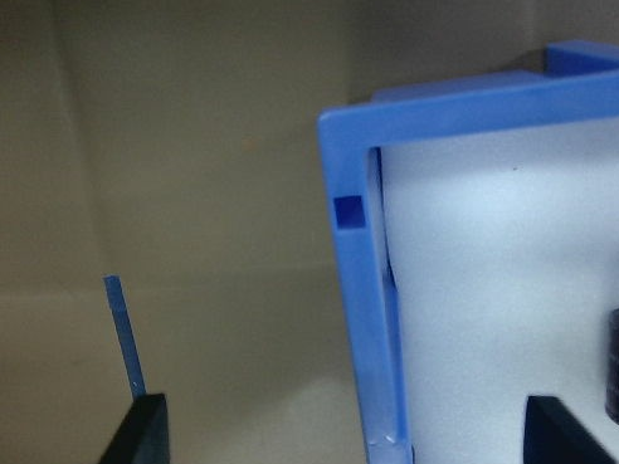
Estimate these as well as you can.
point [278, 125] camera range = 299 mm
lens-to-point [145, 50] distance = 294 mm
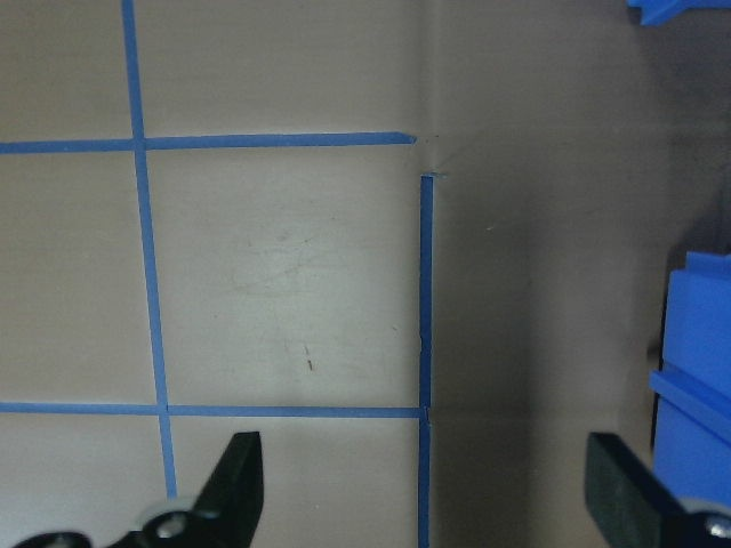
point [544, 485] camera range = 472 mm
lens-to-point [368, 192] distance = 433 mm
